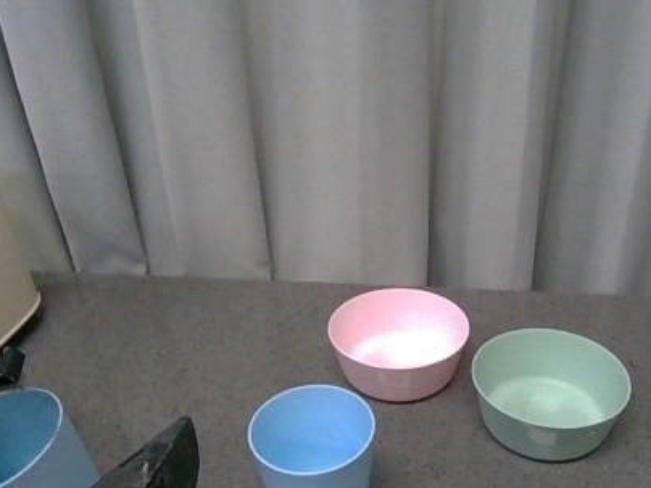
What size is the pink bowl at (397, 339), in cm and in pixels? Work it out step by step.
Actual size ≈ 11.3 cm
Edge pixels: (334, 345), (463, 345)
Size in pixels = 463 − 334 = 129 px
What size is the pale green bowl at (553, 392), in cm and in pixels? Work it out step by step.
Actual size ≈ 11.6 cm
Edge pixels: (479, 394), (629, 394)
Size in pixels = 629 − 479 = 150 px
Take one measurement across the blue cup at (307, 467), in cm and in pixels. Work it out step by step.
Actual size ≈ 6.4 cm
Edge pixels: (258, 467), (369, 467)
Size in pixels = 369 − 258 = 111 px
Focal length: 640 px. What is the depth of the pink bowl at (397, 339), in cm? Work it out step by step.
Distance = focal length × actual size ÷ size in pixels = 640 × 11.3 ÷ 129 = 56.1 cm
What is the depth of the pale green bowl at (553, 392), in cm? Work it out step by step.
Distance = focal length × actual size ÷ size in pixels = 640 × 11.6 ÷ 150 = 49.5 cm
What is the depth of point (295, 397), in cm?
42.3
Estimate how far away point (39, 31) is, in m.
0.56
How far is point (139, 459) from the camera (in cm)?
8.6
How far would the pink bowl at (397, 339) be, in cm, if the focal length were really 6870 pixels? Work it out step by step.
Distance = focal length × actual size ÷ size in pixels = 6870 × 11.3 ÷ 129 = 601.8 cm
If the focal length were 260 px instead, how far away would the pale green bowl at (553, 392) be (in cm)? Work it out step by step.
Distance = focal length × actual size ÷ size in pixels = 260 × 11.6 ÷ 150 = 20.1 cm
